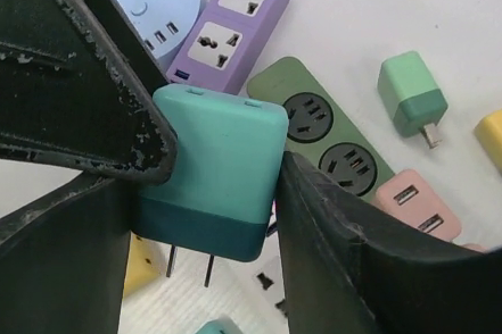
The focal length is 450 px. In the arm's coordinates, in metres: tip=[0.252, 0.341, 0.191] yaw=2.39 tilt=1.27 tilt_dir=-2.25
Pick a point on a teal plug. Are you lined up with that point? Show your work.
Teal plug: at (211, 161)
Where the gripper would land if it went straight down: (204, 162)
Gap right in the picture ≈ 0.008 m
Gap up in the picture ≈ -0.006 m
Picture right, in the arm's axes = (cos(yaw), sin(yaw)) = (cos(2.39), sin(2.39)) = (-0.731, 0.683)
Picture up, in the arm's axes = (-sin(yaw), cos(yaw)) = (-0.683, -0.731)
Move = gap right · picture right + gap up · picture up = 0.008 · (-0.731, 0.683) + (-0.006) · (-0.683, -0.731) = (-0.002, 0.010) m
Target = tip + move = (0.252, 0.341) + (-0.002, 0.010) = (0.250, 0.351) m
Distance to move = √((-0.002)² + 0.010²) = 0.010 m
Lined up (within 0.02 m)? 0.010 < 0.02, so yes
